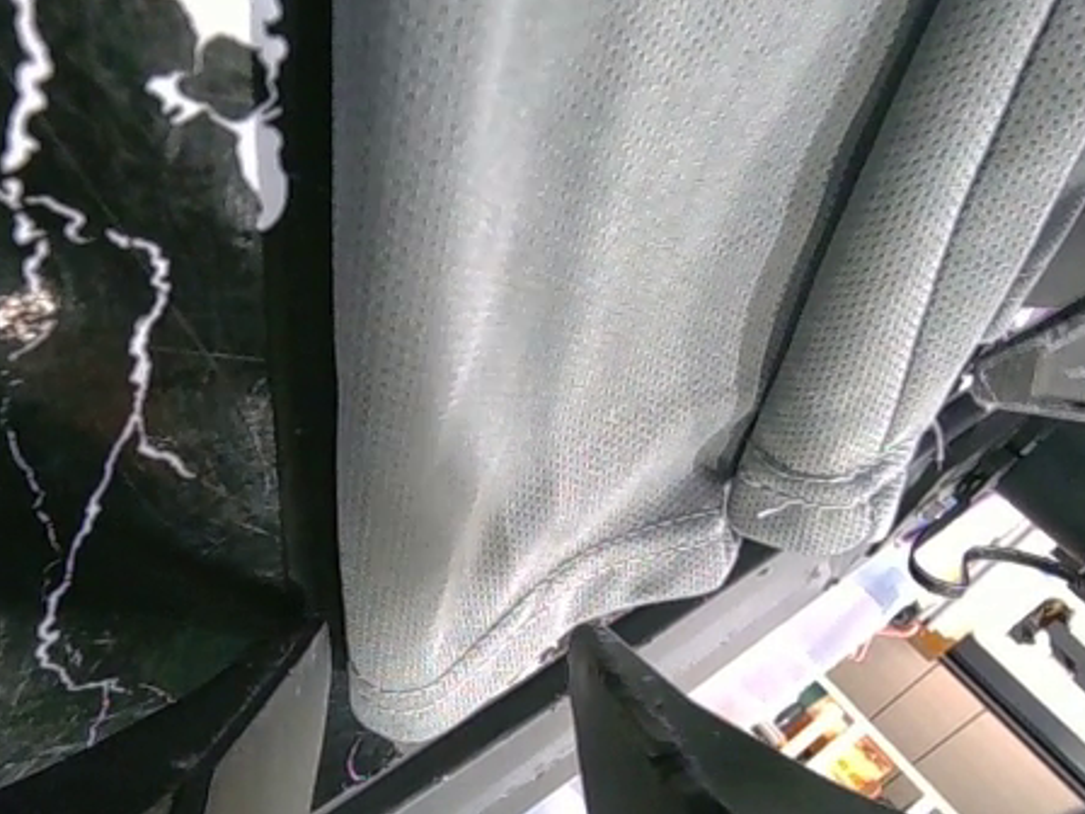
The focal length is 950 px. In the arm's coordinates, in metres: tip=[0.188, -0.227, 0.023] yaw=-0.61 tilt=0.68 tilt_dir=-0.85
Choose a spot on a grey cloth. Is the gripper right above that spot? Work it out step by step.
Grey cloth: pixel (601, 127)
Going straight down, the gripper lands at: (439, 639)
Error right in the picture ≈ 0.027 m
Error up in the picture ≈ 0.075 m
Picture right, in the arm's axes = (cos(yaw), sin(yaw)) = (cos(-0.61), sin(-0.61)) = (0.820, -0.573)
Picture up, in the arm's axes = (-sin(yaw), cos(yaw)) = (0.573, 0.820)
Move = error right × picture right + error up × picture up = 0.027 × (0.820, -0.573) + 0.075 × (0.573, 0.820) = (0.065, 0.046) m
New position = tip + move = (0.188, -0.227) + (0.065, 0.046) = (0.253, -0.181) m
Length of the move = √(0.065² + 0.046²) = 0.080 m
Lined up (within 0.02 m)? 0.080 ≥ 0.02, so no
